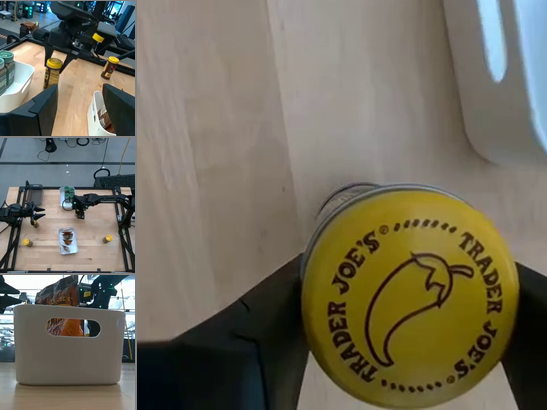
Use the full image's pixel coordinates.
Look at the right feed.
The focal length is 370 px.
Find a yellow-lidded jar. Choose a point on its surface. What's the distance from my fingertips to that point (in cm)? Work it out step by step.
Where the fingertips would meet: at (402, 268), depth ≈ 10.9 cm
Yellow-lidded jar: at (410, 293), depth ≈ 7.7 cm
Forward = object depth - fingertip depth = 7.7 - 10.9 = -3.2 cm
Right of the fingertips ≈ -0.1 cm
Down from the fingertips ≈ 0.0 cm
Total distance = sqrt(forward^2 + right^2 + down^2) = sqrt((-3.2)^2 + (-0.1)^2 + 0.0^2) = 3.2 cm
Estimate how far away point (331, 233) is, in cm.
7.7
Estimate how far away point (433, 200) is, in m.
0.077
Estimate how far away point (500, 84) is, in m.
0.133
